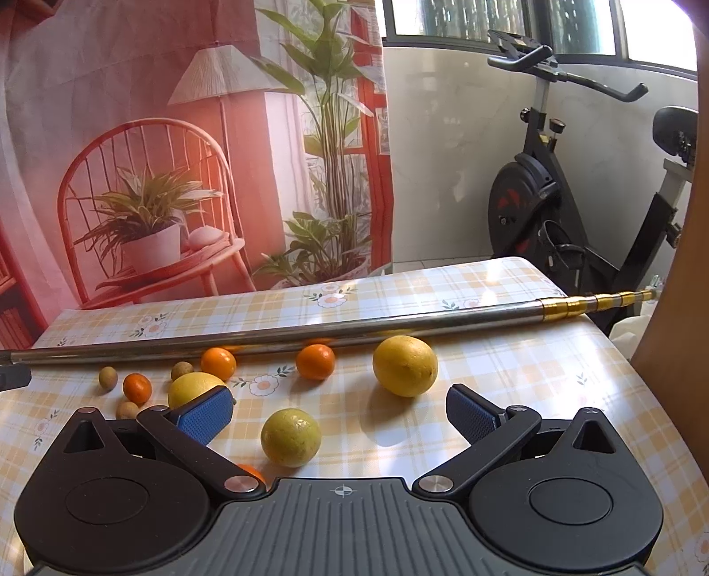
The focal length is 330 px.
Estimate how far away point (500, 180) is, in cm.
113.0
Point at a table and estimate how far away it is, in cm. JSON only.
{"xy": [509, 354], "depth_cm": 32.6}
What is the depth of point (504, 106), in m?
1.09
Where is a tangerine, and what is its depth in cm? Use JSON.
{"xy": [315, 362], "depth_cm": 32.0}
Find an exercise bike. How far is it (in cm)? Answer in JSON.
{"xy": [559, 212], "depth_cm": 83.4}
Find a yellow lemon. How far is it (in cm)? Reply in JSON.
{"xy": [404, 365], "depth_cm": 27.5}
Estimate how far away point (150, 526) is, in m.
0.04
